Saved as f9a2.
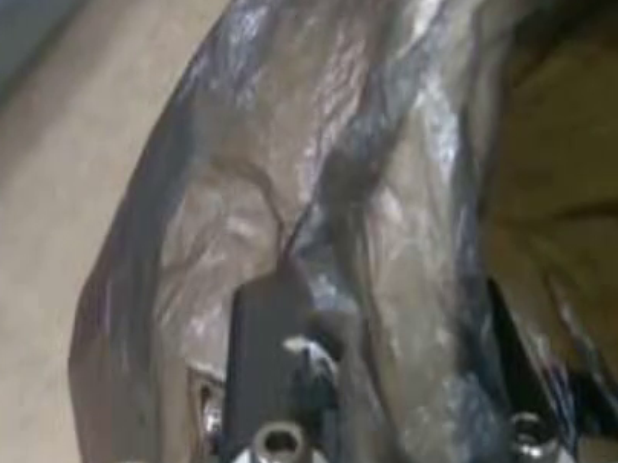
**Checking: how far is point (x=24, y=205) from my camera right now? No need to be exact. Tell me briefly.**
It's 66 cm away.

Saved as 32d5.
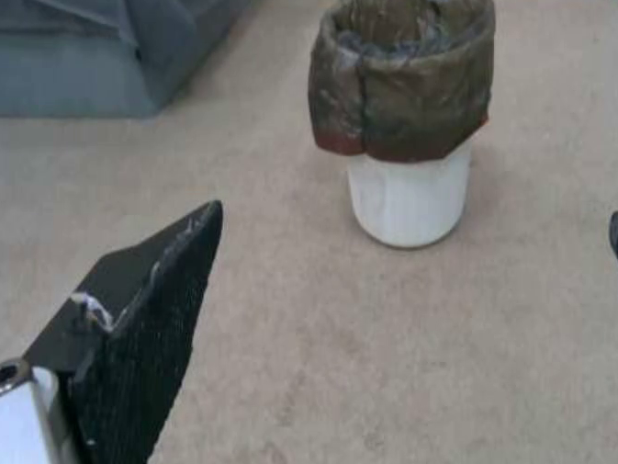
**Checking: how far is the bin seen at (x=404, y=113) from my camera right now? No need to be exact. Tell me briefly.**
57 cm.

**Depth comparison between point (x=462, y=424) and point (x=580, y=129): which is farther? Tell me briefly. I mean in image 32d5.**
I think point (x=580, y=129).

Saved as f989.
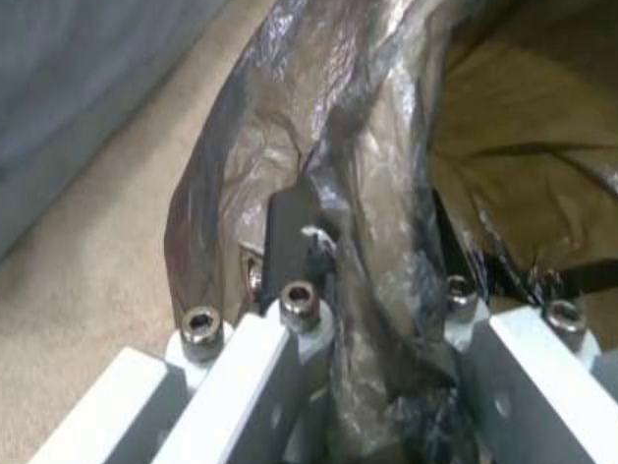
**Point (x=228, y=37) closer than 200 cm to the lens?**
Yes

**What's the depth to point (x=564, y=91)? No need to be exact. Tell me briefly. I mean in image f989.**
Somewhere near 22 cm.

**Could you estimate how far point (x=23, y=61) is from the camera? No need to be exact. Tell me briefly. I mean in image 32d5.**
Roughly 111 cm.

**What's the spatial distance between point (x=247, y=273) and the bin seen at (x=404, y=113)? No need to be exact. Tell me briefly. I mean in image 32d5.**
That's roughly 31 cm.

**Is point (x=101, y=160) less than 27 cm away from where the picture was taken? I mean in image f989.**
No

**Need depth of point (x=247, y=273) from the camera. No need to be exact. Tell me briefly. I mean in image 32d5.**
Roughly 72 cm.

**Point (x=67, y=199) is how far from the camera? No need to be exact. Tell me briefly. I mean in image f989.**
Somewhere near 61 cm.

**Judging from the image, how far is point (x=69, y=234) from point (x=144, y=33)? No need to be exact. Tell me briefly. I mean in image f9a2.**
Just about 26 cm.

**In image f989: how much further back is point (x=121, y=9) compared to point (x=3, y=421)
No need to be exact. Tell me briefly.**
Just about 9 cm.

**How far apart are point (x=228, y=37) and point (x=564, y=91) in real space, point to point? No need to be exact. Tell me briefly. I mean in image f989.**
Roughly 70 cm.

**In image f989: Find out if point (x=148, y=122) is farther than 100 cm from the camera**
No

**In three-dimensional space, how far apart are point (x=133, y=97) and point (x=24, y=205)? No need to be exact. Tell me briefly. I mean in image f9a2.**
Around 15 cm.

